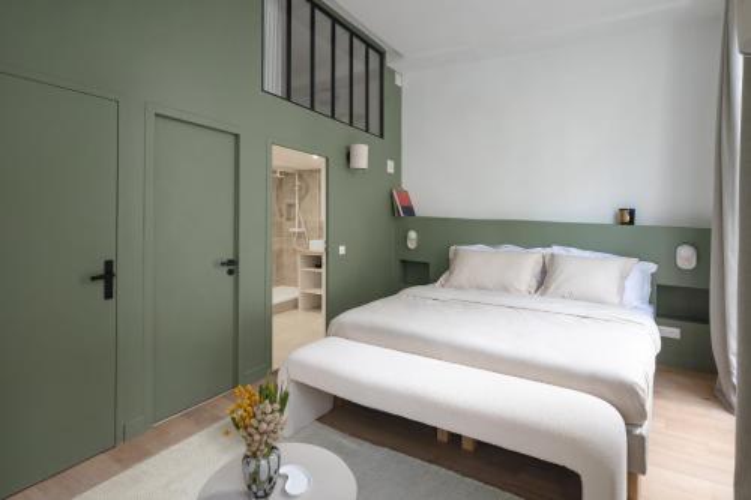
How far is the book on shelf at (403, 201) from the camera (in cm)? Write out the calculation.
Edge pixels: (400, 187), (405, 216)
Real size: about 33.9 cm
Size in the image = sqrt((405 - 400)^2 + (216 - 187)^2) = 29 px
Focal length: about 420 px
Distance = focal length * real size / size in the image = 420 * 33.9 / 29 = 491.0 cm
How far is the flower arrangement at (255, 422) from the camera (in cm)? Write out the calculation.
Edge pixels: (262, 381), (262, 456)
Real size: about 22.6 cm
Size in the image = 456 - 381 = 75 px
Distance = focal length * real size / size in the image = 420 * 22.6 / 75 = 126.6 cm
